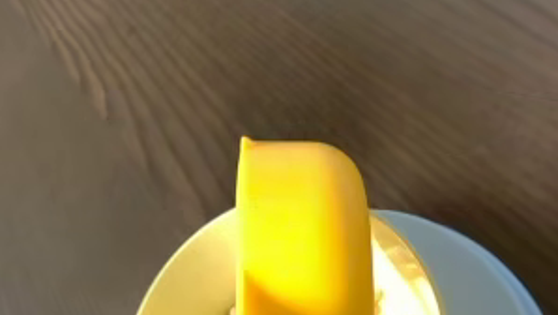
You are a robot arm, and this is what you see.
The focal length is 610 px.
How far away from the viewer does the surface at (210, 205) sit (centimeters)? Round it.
36 cm or so.
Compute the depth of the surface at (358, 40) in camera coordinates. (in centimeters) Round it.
Around 37 cm.
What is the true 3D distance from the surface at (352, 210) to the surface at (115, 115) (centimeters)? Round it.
Close to 34 cm.
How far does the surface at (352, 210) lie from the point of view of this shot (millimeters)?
138 mm or so.
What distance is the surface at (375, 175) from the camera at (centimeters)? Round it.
32 cm.
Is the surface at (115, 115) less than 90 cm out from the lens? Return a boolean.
True
